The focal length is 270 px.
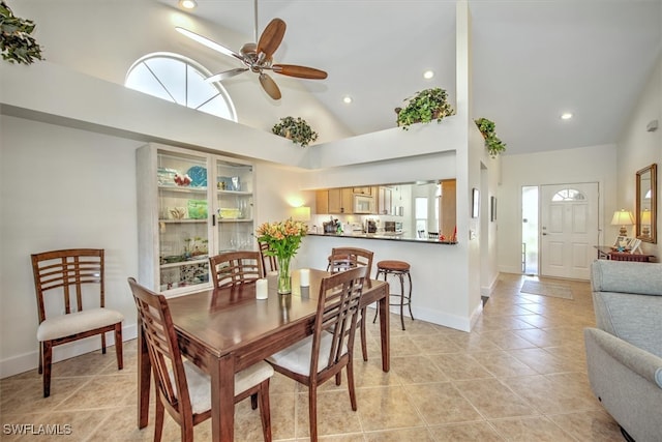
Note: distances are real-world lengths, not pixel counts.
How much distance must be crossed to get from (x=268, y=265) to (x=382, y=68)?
12.4ft

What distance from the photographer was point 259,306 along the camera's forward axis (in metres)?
1.78

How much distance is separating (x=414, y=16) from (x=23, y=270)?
16.2 feet

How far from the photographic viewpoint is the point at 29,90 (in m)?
2.09

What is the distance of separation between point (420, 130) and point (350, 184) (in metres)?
1.47

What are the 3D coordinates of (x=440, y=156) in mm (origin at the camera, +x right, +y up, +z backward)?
(1429, 840, -3529)

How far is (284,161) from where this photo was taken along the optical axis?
4.32 meters

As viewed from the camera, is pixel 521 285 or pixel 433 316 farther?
pixel 521 285

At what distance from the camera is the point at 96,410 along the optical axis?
1.91 metres

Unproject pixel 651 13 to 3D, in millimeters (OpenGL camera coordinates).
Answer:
(3530, 2281, -2973)

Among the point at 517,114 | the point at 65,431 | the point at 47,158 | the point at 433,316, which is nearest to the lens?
the point at 65,431

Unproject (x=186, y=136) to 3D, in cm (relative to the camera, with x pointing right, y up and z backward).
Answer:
(-164, 96, -307)

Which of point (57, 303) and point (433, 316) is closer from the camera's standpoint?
point (57, 303)

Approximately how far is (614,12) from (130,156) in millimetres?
5630

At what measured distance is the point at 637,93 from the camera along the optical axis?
13.2 ft

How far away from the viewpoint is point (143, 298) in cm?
129

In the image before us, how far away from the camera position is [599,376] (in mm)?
1690

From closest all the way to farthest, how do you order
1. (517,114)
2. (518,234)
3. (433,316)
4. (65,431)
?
(65,431)
(433,316)
(517,114)
(518,234)

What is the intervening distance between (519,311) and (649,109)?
3.33 meters

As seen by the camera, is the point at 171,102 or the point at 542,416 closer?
the point at 542,416

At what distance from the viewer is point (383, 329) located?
2.32m

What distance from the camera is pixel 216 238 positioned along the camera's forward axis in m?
3.50

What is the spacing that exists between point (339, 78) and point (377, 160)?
1835mm
